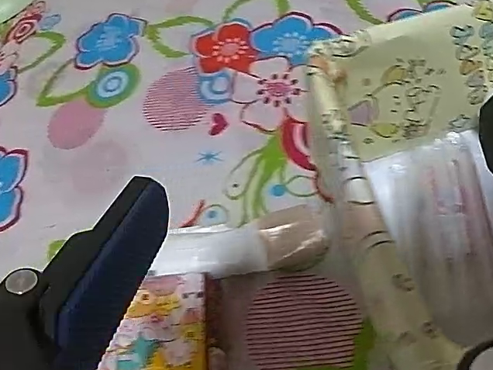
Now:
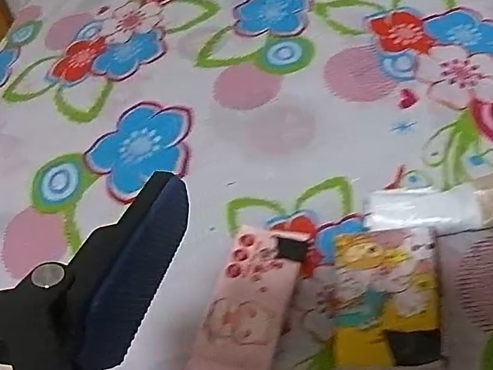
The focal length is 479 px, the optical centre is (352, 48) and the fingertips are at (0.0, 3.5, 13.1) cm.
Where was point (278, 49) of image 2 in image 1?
[107, 80]
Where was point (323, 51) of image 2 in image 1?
[147, 78]
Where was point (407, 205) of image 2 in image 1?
[193, 246]
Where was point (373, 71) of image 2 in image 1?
[190, 96]
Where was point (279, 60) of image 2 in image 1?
[106, 92]
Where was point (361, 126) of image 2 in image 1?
[169, 158]
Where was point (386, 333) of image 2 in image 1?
out of view
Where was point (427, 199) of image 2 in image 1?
[214, 239]
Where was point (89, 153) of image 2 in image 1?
out of view
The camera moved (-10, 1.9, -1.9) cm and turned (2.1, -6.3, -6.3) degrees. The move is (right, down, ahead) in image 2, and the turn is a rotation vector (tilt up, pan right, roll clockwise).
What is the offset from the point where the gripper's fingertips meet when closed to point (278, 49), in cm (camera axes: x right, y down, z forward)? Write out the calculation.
In image 1: (107, 80)
Lens distortion: too large to triangulate
Depth by eye ≈ 38.8 cm
Right of the camera = (x − centre x) × depth / focal length = (278 − 352) × 38.8 / 479 = -6.0 cm
Down from the camera = (y − centre y) × depth / focal length = (49 − 48) × 38.8 / 479 = 0.1 cm
Offset = (right, down, depth) − fingertips = (-6.0, 0.1, 38.8) − (0.0, 3.5, 13.1) = (-6.0, -3.4, 25.7) cm
Between the fingers? no
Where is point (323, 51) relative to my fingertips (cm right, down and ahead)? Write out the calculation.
In image 1: (147, 78)
Lens distortion: too large to triangulate
Depth by eye ≈ 38.2 cm
Right of the camera = (x − centre x) × depth / focal length = (323 − 352) × 38.2 / 479 = -2.3 cm
Down from the camera = (y − centre y) × depth / focal length = (51 − 48) × 38.2 / 479 = 0.2 cm
Offset = (right, down, depth) − fingertips = (-2.3, 0.2, 38.2) − (0.0, 3.5, 13.1) = (-2.3, -3.3, 25.1) cm
Between the fingers? no
